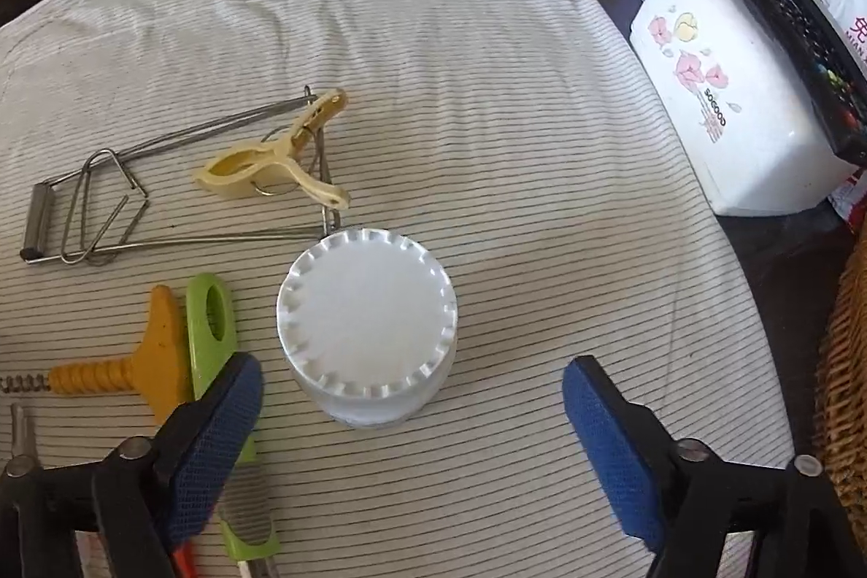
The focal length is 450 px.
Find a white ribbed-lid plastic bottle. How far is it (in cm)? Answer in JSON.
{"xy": [368, 323], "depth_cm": 10.1}
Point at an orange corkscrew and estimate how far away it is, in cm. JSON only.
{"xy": [130, 368], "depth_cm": 16.1}
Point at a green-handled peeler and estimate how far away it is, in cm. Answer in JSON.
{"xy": [212, 323], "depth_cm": 17.6}
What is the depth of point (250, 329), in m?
0.19
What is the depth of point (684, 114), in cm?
23.9
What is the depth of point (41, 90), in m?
0.24
